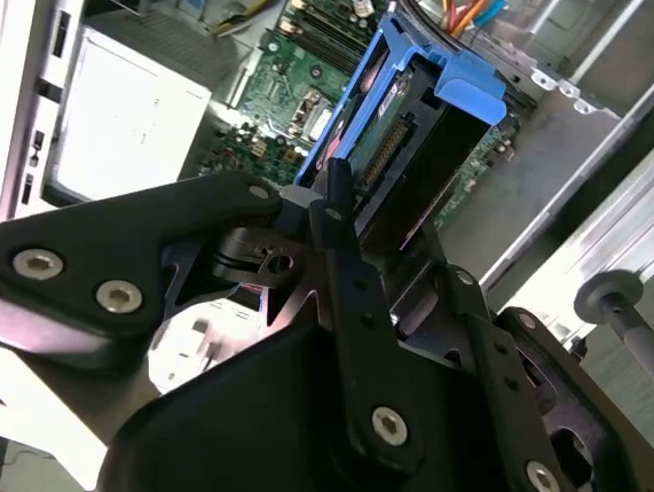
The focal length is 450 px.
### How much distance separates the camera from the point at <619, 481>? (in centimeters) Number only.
8.2

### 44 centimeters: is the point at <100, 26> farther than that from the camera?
no

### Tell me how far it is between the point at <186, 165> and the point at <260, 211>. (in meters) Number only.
0.244

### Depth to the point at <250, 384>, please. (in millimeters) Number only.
70

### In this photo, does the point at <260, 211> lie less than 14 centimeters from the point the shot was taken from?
yes

